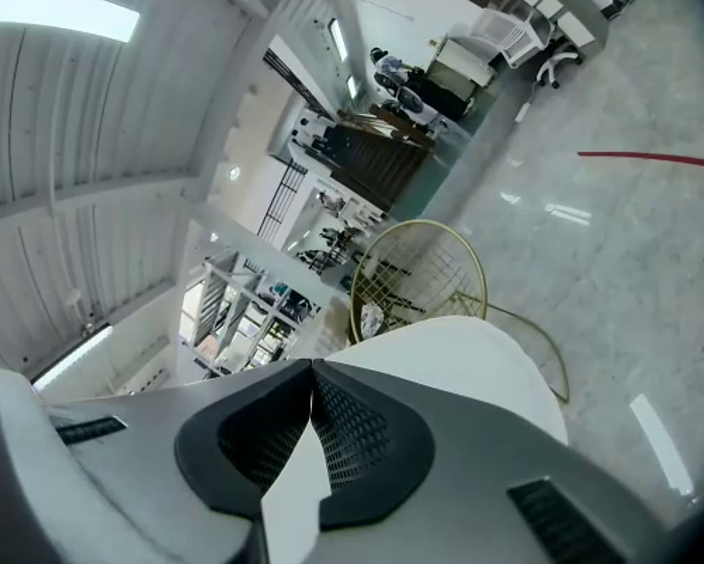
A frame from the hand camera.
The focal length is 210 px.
What's nearer the camera in this picture, the surface at (x=228, y=128) or the surface at (x=489, y=117)?
=> Of the surface at (x=228, y=128) and the surface at (x=489, y=117), nearest the camera position is the surface at (x=489, y=117).
Depth reading at the surface at (x=141, y=204)?
=> From where the picture was taken, the surface at (x=141, y=204) is about 4.7 feet away.
Please tell me the depth of the surface at (x=318, y=283) as seen from the camera.
=> The camera depth at the surface at (x=318, y=283) is 7.6 feet.
What distance separates the surface at (x=500, y=234) from the camera?
=> The surface at (x=500, y=234) sits 4.0 feet from the camera.
Relative to the camera, is the surface at (x=326, y=276) nearer than the surface at (x=328, y=341)? Answer yes or no.
=> No.
Between the surface at (x=489, y=117) and the surface at (x=228, y=128), what's the distance?
=> In the real scene, the surface at (x=489, y=117) and the surface at (x=228, y=128) are separated by 8.6 feet, point to point.
Length of the straight line joining the surface at (x=141, y=204) and the surface at (x=318, y=283)?
=> In the real scene, the surface at (x=141, y=204) and the surface at (x=318, y=283) are separated by 7.0 feet, point to point.
